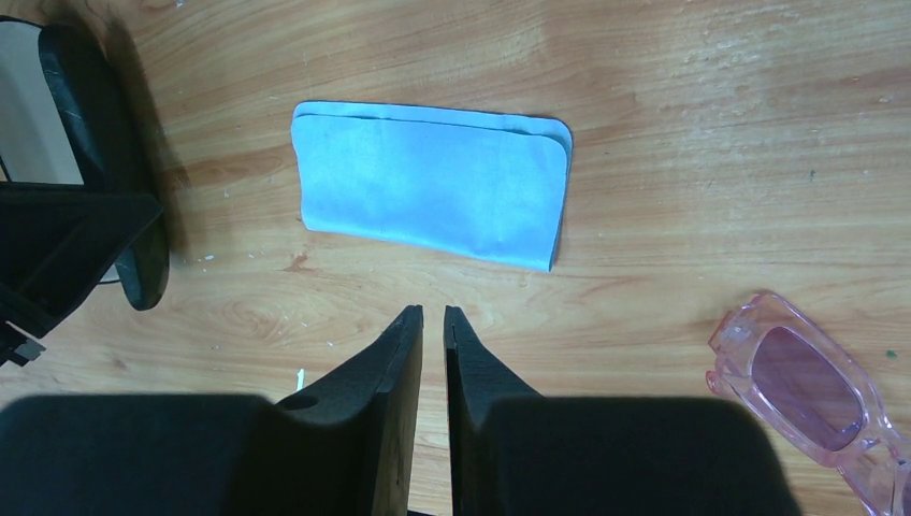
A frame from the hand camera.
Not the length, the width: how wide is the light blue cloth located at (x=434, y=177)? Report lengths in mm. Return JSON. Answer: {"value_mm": 68}
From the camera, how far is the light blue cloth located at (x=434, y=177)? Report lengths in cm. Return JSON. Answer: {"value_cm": 22.1}
